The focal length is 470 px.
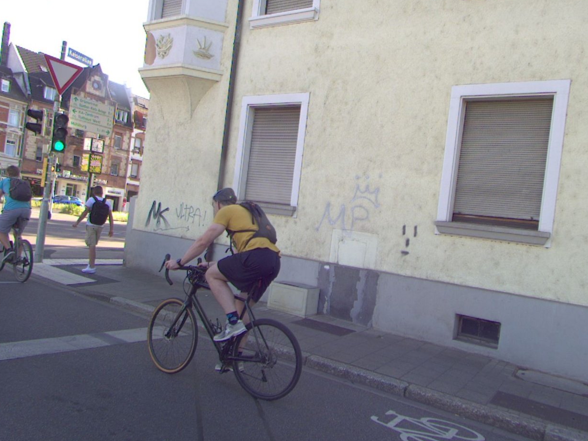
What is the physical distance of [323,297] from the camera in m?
7.63

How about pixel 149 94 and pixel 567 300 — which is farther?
pixel 149 94

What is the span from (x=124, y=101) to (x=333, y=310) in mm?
69360

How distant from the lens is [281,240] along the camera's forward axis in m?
4.36

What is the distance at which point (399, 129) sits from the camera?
7.14 m

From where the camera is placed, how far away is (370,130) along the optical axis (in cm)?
743

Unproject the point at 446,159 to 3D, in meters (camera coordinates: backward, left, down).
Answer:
(-6.72, -2.22, -0.85)

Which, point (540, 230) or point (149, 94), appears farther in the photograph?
point (149, 94)

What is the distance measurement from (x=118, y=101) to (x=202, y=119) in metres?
64.6

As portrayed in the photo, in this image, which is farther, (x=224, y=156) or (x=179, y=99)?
(x=179, y=99)

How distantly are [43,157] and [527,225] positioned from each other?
62.8 metres

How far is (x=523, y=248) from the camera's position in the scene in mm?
6056

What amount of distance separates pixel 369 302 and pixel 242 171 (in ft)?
11.5

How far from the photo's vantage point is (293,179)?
8.37 metres

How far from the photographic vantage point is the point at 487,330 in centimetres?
869

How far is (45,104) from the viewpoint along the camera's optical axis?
5831 cm

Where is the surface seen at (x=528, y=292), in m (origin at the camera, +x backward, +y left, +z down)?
(-5.96, -3.07, 0.91)

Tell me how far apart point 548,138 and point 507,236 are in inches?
54.7

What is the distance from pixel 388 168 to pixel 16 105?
5999cm

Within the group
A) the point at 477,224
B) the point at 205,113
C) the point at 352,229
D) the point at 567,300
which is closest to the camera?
the point at 567,300

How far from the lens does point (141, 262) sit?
1027 centimetres

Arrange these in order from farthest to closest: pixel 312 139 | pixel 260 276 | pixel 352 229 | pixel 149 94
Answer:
pixel 149 94, pixel 312 139, pixel 352 229, pixel 260 276

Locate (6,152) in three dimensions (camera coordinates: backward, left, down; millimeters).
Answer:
(-55581, 32344, -7301)
